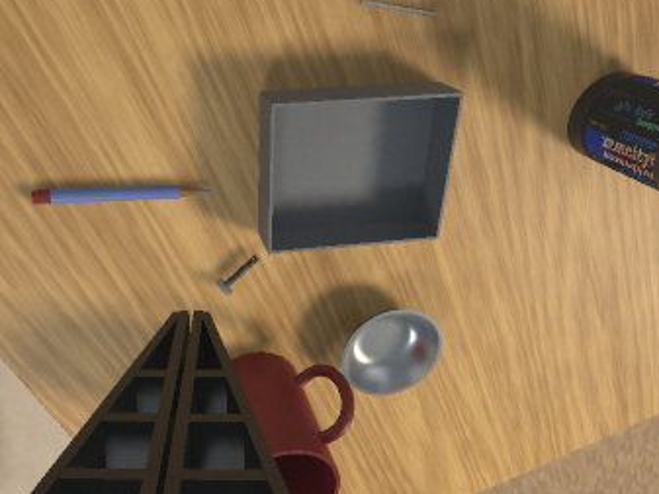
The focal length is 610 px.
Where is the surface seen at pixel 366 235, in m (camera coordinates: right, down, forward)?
(0.024, -0.008, 0.455)

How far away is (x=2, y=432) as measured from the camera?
749 mm

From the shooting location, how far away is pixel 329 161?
1.450 feet

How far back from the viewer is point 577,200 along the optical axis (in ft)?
1.73

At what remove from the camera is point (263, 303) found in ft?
1.58

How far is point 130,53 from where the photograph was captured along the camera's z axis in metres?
0.37

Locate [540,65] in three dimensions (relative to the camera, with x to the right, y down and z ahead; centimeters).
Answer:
(14.1, -12.4, 46.4)

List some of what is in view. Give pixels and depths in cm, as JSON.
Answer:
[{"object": "bowl", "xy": [392, 352], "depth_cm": 53.9}, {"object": "mug", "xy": [296, 426], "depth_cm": 42.9}, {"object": "tray", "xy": [354, 164], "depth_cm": 45.0}, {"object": "bolt", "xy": [235, 276], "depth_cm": 45.2}, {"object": "pen", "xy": [112, 194], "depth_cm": 39.5}]

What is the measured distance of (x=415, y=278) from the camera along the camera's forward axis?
51.5 centimetres

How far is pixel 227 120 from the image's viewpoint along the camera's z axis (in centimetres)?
40.8

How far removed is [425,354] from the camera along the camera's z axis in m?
0.53
